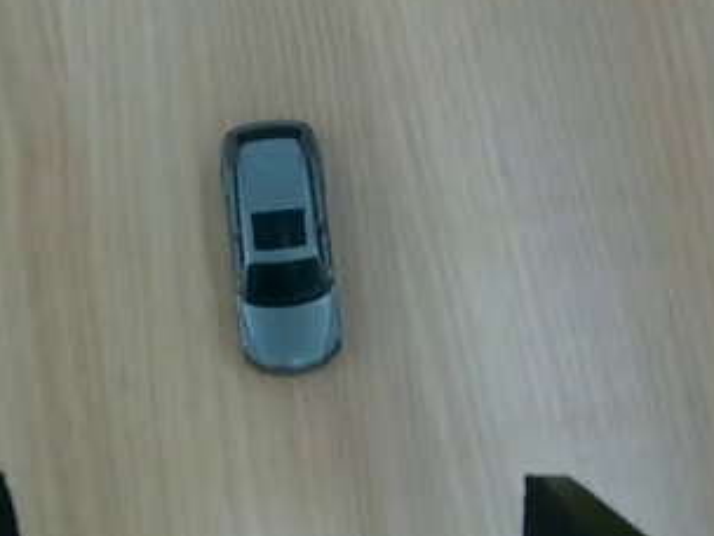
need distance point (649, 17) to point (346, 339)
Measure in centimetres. 13.9
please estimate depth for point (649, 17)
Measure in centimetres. 28.3
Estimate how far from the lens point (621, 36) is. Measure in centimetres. 28.0
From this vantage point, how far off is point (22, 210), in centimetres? 24.6
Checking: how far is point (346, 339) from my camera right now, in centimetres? 25.4
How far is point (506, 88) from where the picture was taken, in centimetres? 27.2
